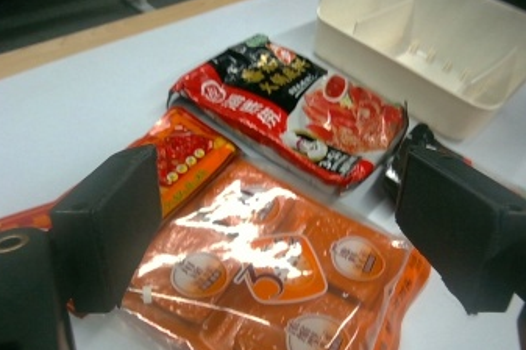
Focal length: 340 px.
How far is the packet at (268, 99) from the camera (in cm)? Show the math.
Actual size ≈ 19.1 cm
Edge pixels: (202, 65), (383, 158)
Size in pixels = √((383 - 202)² + (158 - 65)²) = 203 px
Depth = focal length · actual size / size in pixels = 340 · 19.1 / 203 = 32.0 cm
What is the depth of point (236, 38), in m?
0.44
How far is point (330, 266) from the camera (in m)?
0.22
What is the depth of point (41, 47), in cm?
39.7
